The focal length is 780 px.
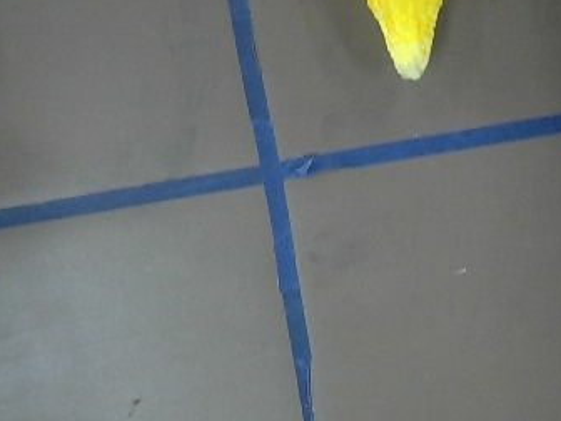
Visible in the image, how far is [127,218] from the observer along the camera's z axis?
41.0cm

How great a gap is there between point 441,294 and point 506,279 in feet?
0.119

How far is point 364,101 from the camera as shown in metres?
0.397

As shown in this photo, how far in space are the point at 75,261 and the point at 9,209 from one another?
1.65 inches

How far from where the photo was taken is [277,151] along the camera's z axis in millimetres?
402

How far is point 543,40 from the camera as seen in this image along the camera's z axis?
39.0 cm

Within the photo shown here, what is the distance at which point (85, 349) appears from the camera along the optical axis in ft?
1.381

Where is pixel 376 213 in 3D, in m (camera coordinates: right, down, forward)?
(0.050, 0.001, 0.405)

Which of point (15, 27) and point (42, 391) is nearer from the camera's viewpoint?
point (15, 27)

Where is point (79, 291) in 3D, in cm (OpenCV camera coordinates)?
(-10.5, 4.3, 41.6)

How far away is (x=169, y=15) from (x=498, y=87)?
0.168 metres

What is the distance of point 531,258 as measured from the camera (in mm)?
407

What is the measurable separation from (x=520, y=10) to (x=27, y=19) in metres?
0.243

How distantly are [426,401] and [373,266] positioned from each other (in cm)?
8.4

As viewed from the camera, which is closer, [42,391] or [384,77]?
[384,77]

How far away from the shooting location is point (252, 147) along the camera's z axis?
0.402 metres

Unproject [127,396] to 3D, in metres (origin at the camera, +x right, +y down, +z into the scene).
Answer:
(-0.083, 0.102, 0.424)

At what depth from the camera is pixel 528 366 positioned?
1.365 ft

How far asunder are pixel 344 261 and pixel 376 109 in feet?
0.265

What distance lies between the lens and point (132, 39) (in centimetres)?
39.6
